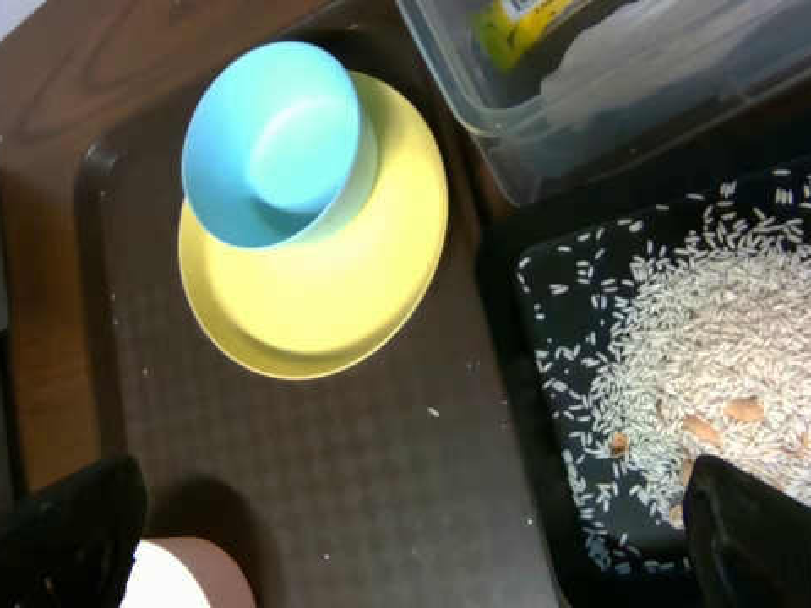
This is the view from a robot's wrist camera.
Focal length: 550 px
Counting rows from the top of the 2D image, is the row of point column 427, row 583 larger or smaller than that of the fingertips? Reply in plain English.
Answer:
The row number is larger for point column 427, row 583.
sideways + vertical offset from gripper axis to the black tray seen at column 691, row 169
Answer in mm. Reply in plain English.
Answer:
The alignment correction needed for the black tray seen at column 691, row 169 in the tool frame is 133 mm right and 21 mm up.
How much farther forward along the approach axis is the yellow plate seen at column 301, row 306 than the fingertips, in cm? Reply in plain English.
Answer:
The along-axis distance from the fingertips to the yellow plate seen at column 301, row 306 works out to 22.9 cm.
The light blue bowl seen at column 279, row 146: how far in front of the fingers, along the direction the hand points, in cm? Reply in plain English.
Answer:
The forward distance from the fingertips along the tool axis to the light blue bowl seen at column 279, row 146 is 28.7 cm.
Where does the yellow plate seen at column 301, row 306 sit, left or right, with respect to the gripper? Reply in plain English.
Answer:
Horizontally, the yellow plate seen at column 301, row 306 is offset from the gripper to the left.
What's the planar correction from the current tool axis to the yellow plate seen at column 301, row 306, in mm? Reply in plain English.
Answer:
The in-plane displacement from the gripper axis to the yellow plate seen at column 301, row 306 amounts to 65 mm left and 69 mm down.
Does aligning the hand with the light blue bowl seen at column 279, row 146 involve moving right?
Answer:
Nope.
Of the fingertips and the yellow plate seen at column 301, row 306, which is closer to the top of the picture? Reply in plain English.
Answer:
The yellow plate seen at column 301, row 306 is closer to the top edge than the fingertips.
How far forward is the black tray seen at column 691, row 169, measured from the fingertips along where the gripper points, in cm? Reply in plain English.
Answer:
In the pointing direction, the distance still to close between the jaws and the black tray seen at column 691, row 169 is 18.8 cm.
